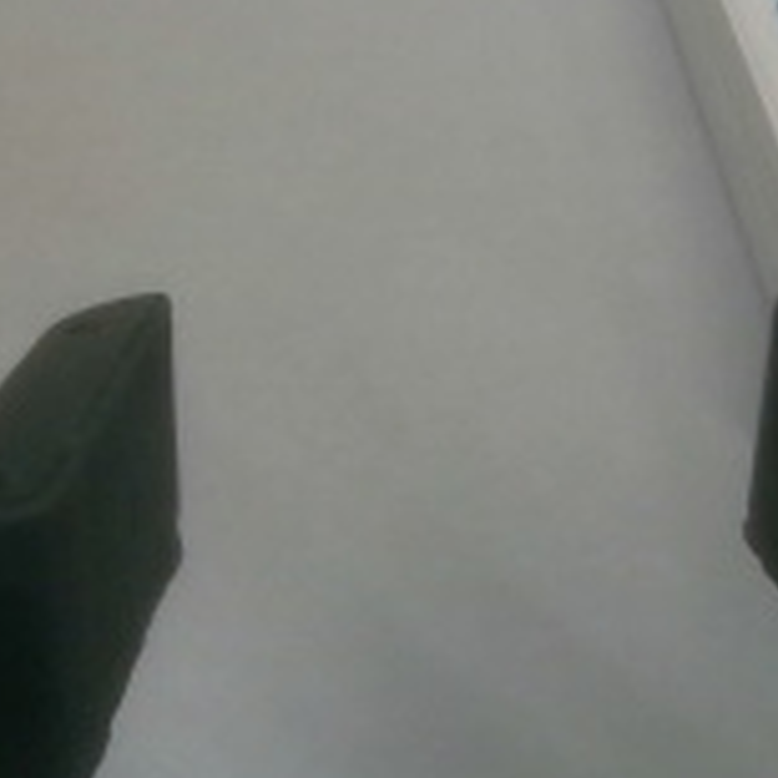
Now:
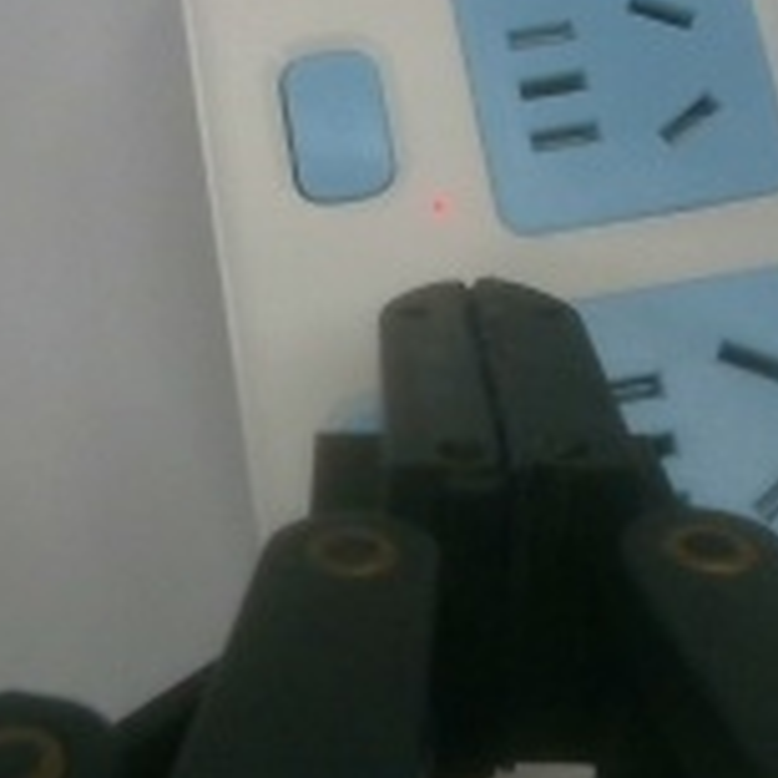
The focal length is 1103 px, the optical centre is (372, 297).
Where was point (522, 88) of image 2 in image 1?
out of view
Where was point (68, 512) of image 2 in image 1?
[566, 134]
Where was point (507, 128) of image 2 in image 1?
out of view
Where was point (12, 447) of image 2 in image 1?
[529, 103]
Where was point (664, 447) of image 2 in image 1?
out of view
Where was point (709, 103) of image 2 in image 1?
out of view
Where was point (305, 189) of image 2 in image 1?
out of view
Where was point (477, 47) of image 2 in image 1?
out of view
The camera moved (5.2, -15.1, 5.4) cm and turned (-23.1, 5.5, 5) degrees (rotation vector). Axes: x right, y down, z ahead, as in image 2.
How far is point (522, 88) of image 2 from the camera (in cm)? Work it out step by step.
Same point in image 1: out of view, so can't triangulate
Estimated depth ≈ 12.6 cm
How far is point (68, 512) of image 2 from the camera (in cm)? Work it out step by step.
Same point in image 1: (566, 134)
Lens distortion: small
With the camera's turn undone = (566, 134) rotated by (23.1, -5.5, -5) degrees = (441, -388)
Shift in y = -388 - 512 = -900 px
Pixels from centre = -388 - 297 = -685 px
Depth = (focal length × move down - pixels from centre × move ahead) / shift = (1103 × (-15.1) - (-685) × 5.4) / (-900) = (-16655.3 - (-3699)) / (-900) = -12956.3 / (-900) = 14.4 cm
